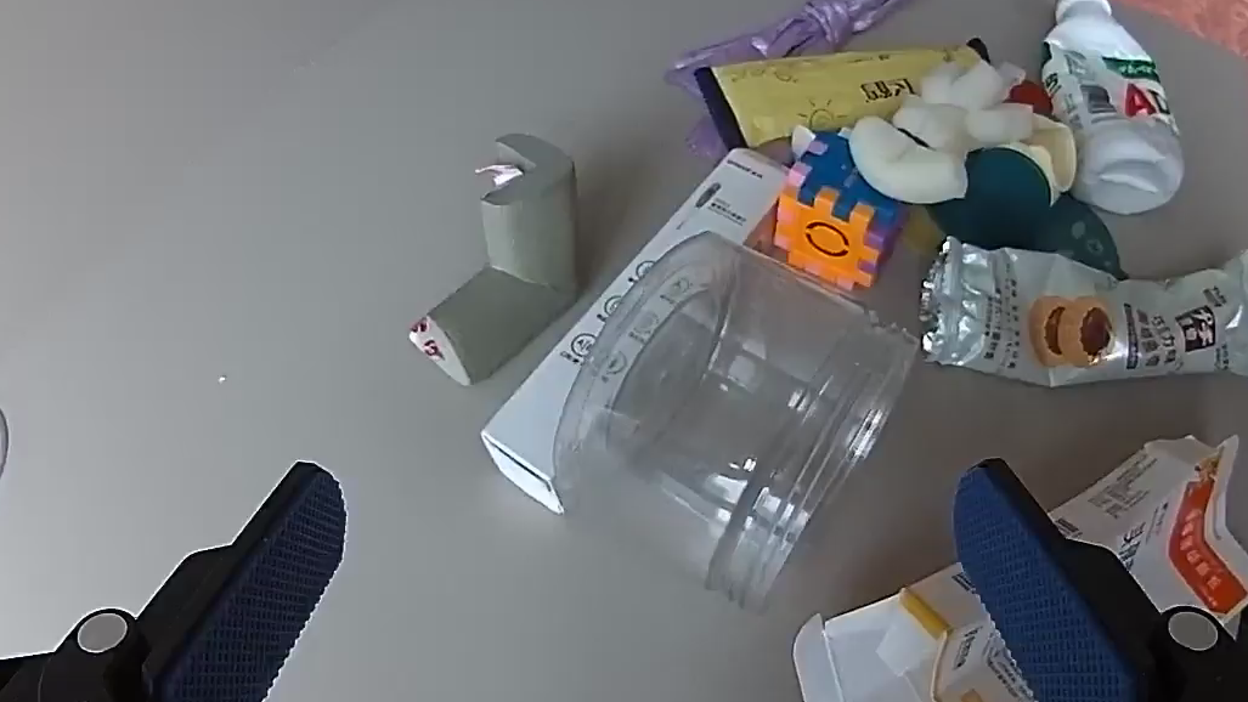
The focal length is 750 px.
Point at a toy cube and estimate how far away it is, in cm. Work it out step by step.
Pixel: (826, 228)
Endpoints: (783, 190), (901, 232)
Size in the image = √((901 - 783)² + (232 - 190)²) = 125 px
Real size ≈ 4.3 cm
Depth = focal length × real size / size in the image = 750 × 4.3 / 125 = 25.8 cm
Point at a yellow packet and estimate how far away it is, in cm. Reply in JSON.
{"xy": [831, 88], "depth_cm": 30.7}
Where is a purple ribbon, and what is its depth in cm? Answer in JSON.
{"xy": [820, 17], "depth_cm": 33.9}
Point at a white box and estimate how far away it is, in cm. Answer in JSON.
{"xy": [534, 423], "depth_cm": 21.0}
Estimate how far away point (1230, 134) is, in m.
0.316
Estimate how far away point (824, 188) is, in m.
0.245
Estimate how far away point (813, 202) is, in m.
0.246
